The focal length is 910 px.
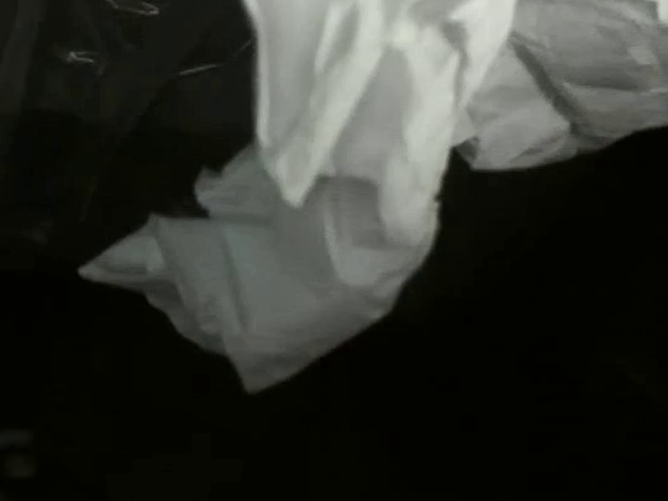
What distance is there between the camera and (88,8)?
0.51m

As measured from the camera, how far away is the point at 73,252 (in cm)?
49.7

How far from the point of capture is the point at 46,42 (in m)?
0.51

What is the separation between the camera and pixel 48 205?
496 mm

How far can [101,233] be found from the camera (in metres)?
0.50

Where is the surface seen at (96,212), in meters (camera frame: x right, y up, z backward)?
(-0.134, 0.021, -0.498)

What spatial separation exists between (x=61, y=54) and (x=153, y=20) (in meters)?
0.06

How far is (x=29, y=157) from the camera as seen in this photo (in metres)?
0.50

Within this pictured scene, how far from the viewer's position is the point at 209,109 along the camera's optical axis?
1.656 ft

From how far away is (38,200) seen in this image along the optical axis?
496 millimetres

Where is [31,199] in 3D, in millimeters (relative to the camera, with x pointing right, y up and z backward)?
(-172, 29, -496)

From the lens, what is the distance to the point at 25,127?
0.50 m

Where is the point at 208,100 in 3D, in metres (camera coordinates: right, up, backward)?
(-0.071, 0.084, -0.505)
